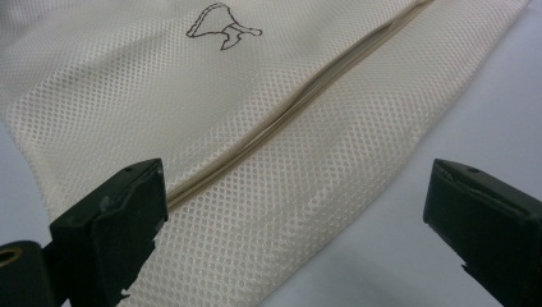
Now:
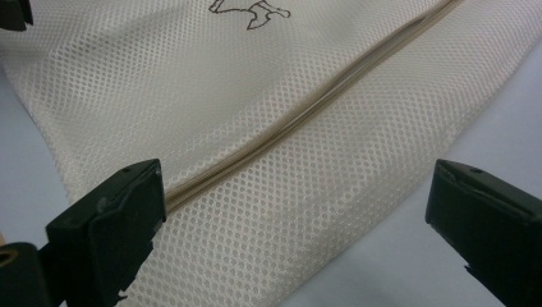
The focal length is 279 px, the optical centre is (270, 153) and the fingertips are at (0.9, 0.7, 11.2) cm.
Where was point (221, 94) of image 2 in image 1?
[199, 110]
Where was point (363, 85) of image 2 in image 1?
[330, 93]
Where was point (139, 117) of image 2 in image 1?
[121, 140]
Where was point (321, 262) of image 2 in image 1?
[298, 261]
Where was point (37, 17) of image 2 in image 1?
[24, 55]
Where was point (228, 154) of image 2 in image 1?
[207, 163]
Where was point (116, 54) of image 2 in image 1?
[99, 83]
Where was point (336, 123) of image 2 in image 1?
[304, 132]
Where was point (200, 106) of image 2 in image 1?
[179, 123]
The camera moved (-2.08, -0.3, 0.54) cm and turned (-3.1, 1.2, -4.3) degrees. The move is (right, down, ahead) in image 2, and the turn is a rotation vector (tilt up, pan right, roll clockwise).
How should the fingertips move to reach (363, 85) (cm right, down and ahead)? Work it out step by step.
In image 1: (330, 93)
Lens distortion: small
Corrected for the turn = (330, 93) rotated by (3.1, -1.2, 4.3) degrees = (330, 82)
Shift in x = 330 - 363 = -33 px
Pixels from centre = 330 - 270 = 60 px
Depth = (focal length * move right - pixels from centre * move ahead) / shift = (279 * (-2.08) - 60 * 0.54) / (-33) = (-580.32 - 32.4) / (-33) = -612.72 / (-33) = 18.6 cm
Right of the camera = (x - centre x) * depth / focal length = (363 - 270) * 18.6 / 279 = 6.2 cm
Down from the camera = (y - centre y) * depth / focal length = (85 - 153) * 18.6 / 279 = -4.5 cm
Offset = (right, down, depth) - fingertips = (6.2, -4.5, 18.6) - (0.9, 0.7, 11.2) = (5.3, -5.2, 7.4) cm
Between the fingers? no
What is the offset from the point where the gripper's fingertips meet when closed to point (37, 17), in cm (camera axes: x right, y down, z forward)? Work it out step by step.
In image 1: (24, 55)
Lens distortion: small
Corrected for the turn = (24, 55) rotated by (3.1, -1.2, 4.3) degrees = (17, 16)
Shift in x = 17 - 37 = -20 px
Pixels from centre = 17 - 270 = -253 px
Depth = (focal length * move right - pixels from centre * move ahead) / shift = (279 * (-2.08) - (-253) * 0.54) / (-20) = (-580.32 - (-136.62)) / (-20) = -443.7 / (-20) = 22.2 cm
Right of the camera ~ -18.7 cm
Down from the camera ~ -10.9 cm
Offset = (right, down, depth) - fingertips = (-18.7, -10.9, 22.2) - (0.9, 0.7, 11.2) = (-19.6, -11.6, 11.0) cm
Between the fingers? no
